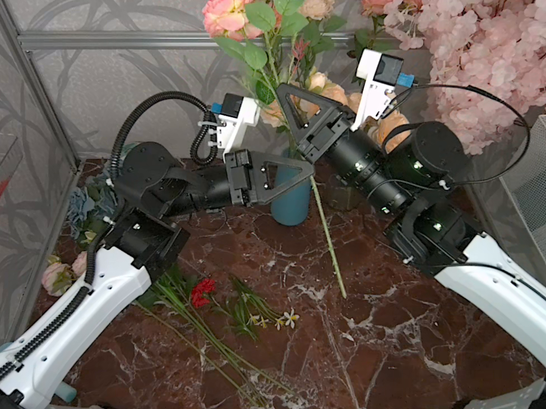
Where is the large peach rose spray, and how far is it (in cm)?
(318, 82), 56.2 cm
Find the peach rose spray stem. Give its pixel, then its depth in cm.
(317, 1), 80.7 cm
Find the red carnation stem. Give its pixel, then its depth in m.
(202, 290), 0.912 m
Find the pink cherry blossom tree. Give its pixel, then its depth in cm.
(510, 22), 74.1 cm
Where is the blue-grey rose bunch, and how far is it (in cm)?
(97, 199), 103.9 cm
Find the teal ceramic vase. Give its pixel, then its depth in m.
(291, 207), 0.991 m
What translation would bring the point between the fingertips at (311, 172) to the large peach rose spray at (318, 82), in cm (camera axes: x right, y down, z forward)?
1.4, -12.5, 4.1
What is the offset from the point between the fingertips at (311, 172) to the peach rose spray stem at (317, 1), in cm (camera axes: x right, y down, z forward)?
5.2, -35.2, 28.6
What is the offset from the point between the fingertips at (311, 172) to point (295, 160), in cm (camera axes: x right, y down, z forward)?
-2.2, -1.5, -1.0
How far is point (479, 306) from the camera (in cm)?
46.1
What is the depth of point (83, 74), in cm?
105.0
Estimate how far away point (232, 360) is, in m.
0.847
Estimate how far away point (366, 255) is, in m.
1.026
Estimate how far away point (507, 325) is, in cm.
44.6
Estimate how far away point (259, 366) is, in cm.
85.3
